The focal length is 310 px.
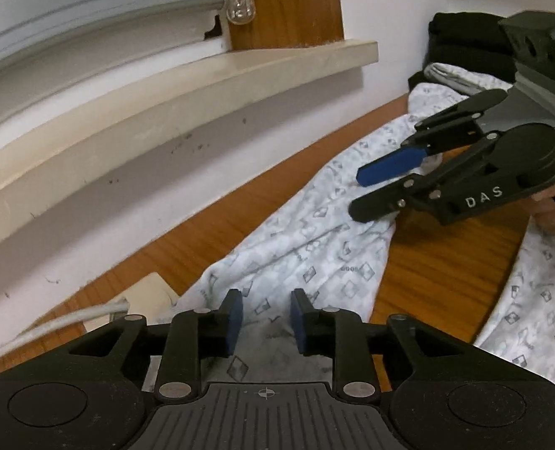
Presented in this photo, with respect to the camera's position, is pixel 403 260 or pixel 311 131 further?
pixel 311 131

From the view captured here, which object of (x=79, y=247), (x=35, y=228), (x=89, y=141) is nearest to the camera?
(x=89, y=141)

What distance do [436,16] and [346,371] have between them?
0.694m

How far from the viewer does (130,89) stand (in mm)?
227

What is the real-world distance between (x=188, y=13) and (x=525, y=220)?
14.74 inches

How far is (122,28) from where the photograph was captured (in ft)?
0.719

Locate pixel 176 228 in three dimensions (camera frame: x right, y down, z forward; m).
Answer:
(-0.083, 0.003, 0.250)

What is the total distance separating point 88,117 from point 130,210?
77 mm

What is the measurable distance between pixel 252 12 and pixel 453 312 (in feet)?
1.037

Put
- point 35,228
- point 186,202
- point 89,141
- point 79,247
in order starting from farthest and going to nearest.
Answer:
point 186,202, point 79,247, point 35,228, point 89,141

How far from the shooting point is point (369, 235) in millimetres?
196

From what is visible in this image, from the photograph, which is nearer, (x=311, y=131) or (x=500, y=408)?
(x=500, y=408)

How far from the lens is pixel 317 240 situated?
192 mm

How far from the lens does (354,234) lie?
0.197m

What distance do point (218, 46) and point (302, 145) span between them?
154 mm

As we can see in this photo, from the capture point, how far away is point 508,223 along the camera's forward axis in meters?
0.204

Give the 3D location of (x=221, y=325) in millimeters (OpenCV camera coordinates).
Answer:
(-17, 32, 94)

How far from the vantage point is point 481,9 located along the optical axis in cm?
51.3

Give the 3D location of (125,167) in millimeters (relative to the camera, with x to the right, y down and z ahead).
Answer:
(-108, -41, 203)

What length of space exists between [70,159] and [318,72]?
21.8cm

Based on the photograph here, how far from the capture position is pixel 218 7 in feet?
0.875

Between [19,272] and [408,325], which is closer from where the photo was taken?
[408,325]

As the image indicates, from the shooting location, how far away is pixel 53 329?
0.541 ft
